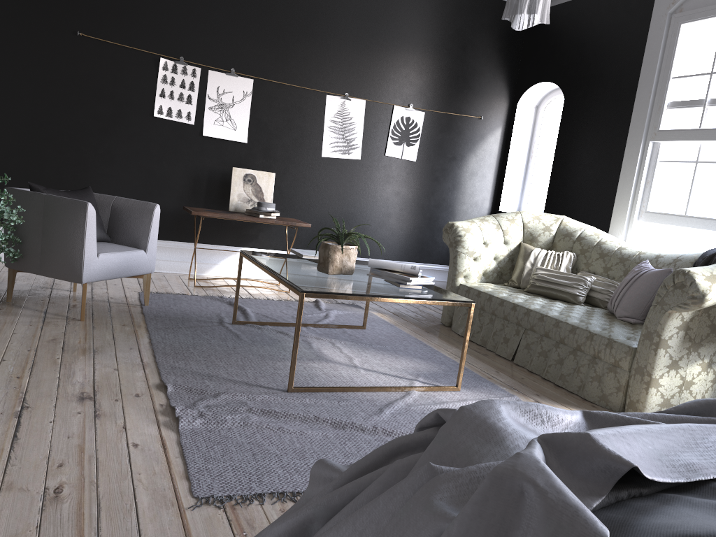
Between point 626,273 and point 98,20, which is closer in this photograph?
point 626,273

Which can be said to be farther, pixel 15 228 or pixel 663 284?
pixel 15 228

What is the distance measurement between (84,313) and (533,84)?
5.62 meters

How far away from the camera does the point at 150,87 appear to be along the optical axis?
6.00m

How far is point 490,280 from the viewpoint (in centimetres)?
567

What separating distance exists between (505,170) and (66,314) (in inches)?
212

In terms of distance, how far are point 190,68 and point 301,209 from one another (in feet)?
5.93

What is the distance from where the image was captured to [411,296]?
11.6ft

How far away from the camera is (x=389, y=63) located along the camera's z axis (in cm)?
690

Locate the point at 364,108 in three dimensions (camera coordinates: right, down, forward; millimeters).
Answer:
(74, -1914, 6891)

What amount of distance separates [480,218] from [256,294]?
2.23m

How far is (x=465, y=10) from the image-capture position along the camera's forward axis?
714cm

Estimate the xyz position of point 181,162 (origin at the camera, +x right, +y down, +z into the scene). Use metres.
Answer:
(-1.78, -1.19, 6.25)

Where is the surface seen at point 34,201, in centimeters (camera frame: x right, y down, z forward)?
(-216, -53, 414)

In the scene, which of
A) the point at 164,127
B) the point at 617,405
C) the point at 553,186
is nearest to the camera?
the point at 617,405

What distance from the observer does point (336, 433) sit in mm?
2870

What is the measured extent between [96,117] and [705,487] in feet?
19.6

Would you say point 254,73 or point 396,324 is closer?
point 396,324

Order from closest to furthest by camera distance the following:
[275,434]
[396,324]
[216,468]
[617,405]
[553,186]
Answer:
[216,468] → [275,434] → [617,405] → [396,324] → [553,186]

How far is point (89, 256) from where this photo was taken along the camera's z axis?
13.4 ft

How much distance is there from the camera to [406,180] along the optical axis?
727 centimetres

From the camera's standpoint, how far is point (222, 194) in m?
6.46

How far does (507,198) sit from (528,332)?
350 centimetres
